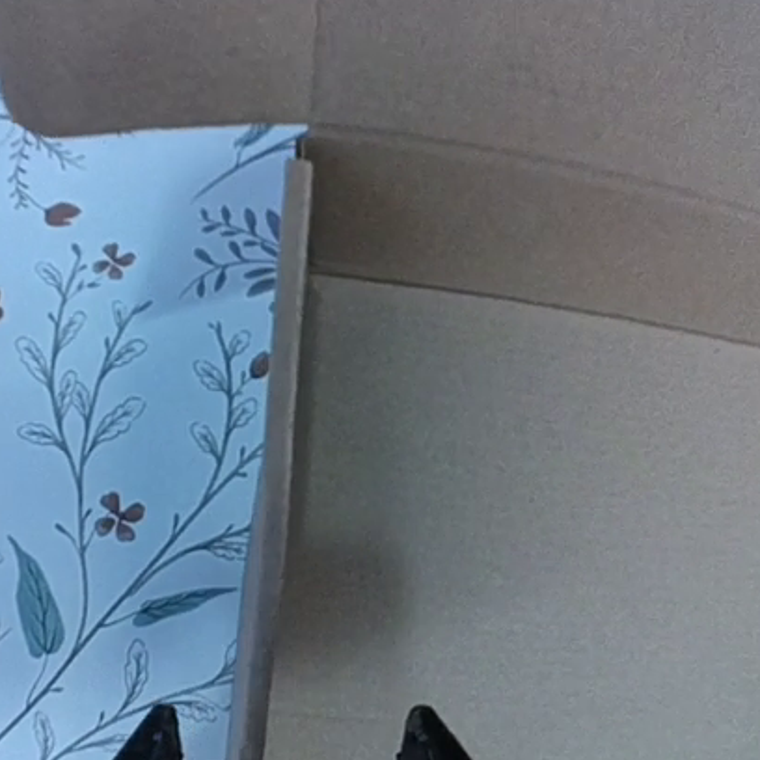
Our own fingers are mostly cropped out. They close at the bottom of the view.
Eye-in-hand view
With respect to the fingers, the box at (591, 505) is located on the right.
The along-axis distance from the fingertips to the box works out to 78 millimeters.
